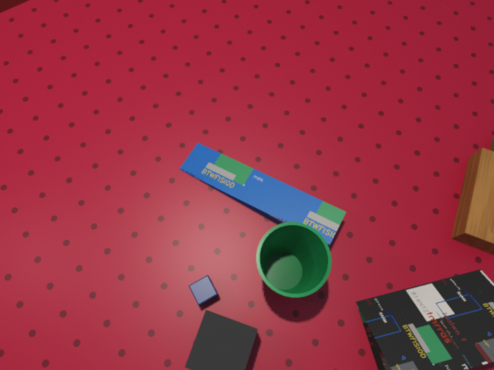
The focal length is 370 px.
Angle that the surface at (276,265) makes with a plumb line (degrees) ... 90
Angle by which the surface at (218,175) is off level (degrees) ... 8
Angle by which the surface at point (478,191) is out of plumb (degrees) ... 90
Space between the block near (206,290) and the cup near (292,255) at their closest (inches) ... 2
